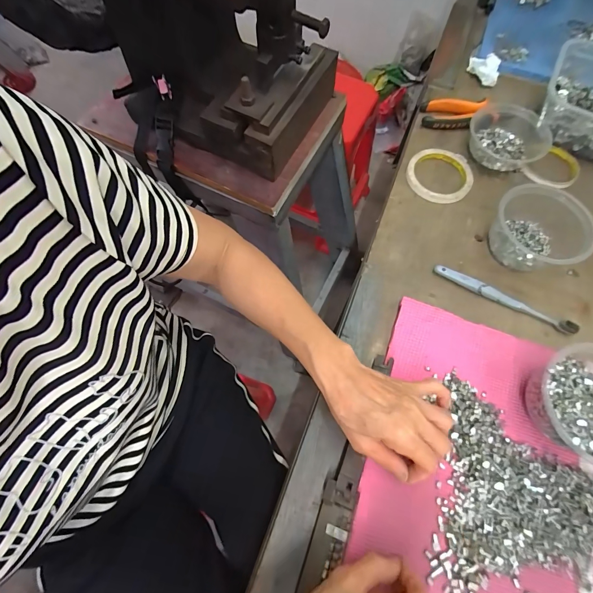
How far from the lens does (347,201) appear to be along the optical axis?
2.893 feet

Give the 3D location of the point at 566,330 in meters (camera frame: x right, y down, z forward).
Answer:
(0.332, 0.042, 0.388)

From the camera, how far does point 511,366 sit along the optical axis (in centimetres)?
37.3

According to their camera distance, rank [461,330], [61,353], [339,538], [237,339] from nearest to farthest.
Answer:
[61,353] → [339,538] → [461,330] → [237,339]

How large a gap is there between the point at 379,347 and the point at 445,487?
0.517ft

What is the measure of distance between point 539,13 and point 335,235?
2.118ft

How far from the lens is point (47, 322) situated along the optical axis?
0.668 ft

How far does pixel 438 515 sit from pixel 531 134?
1.811ft

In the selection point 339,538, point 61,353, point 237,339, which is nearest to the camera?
point 61,353

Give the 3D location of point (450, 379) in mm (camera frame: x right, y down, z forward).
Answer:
(176, 95, 360)

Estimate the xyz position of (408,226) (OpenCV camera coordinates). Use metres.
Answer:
(0.161, -0.101, 0.457)

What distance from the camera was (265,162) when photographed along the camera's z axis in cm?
49.7

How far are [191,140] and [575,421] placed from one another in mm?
628

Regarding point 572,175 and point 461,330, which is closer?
point 461,330

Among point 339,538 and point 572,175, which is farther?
point 572,175

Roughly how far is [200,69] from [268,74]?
102mm

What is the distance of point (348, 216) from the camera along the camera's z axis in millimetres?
913

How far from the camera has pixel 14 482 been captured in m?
0.224

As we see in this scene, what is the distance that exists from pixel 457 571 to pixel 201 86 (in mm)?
683

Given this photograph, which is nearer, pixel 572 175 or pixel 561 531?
pixel 561 531

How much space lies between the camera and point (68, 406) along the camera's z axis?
24.5 centimetres

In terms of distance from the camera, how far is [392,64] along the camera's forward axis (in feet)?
4.544

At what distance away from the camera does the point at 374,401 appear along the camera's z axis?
0.956 feet
